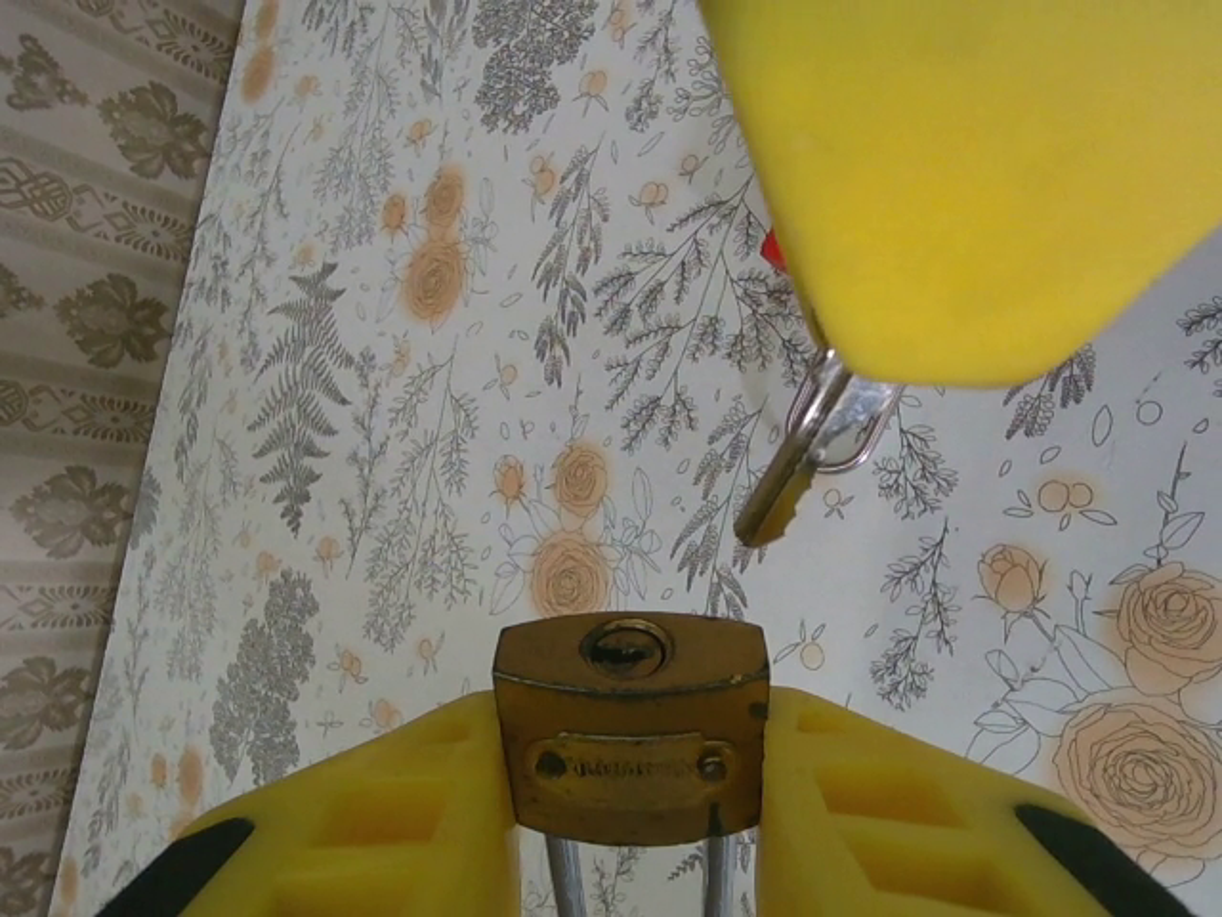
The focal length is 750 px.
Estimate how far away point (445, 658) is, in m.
0.34
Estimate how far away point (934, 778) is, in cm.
6.9
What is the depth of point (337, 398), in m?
0.41
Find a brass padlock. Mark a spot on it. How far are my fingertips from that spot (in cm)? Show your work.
Where the fingertips would meet: at (631, 732), depth ≈ 9.4 cm
Brass padlock: at (634, 715), depth ≈ 7.6 cm
Forward = object depth - fingertip depth = 7.6 - 9.4 = -1.8 cm
Right of the fingertips ≈ 0.0 cm
Down from the fingertips ≈ -0.8 cm
Distance = sqrt(forward^2 + right^2 + down^2) = sqrt((-1.8)^2 + 0.0^2 + (-0.8)^2) = 2.0 cm
